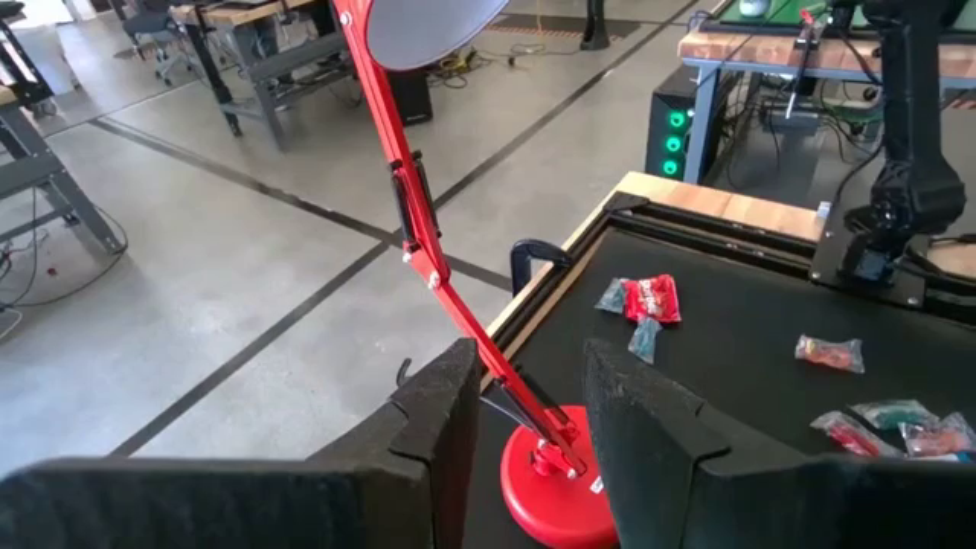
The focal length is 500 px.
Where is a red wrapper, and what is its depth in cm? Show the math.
Location: (651, 292)
Endpoints: (626, 298), (676, 298)
Size in the image = 676 − 626 = 50 px
Physical size ≈ 6.7 cm
Depth = focal length × physical size ÷ size in the image = 500 × 6.7 ÷ 50 = 67.0 cm
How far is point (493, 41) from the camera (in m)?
4.743
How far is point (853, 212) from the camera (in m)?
0.628
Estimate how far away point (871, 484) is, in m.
0.036
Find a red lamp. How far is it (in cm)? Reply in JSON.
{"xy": [404, 32], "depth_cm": 28.2}
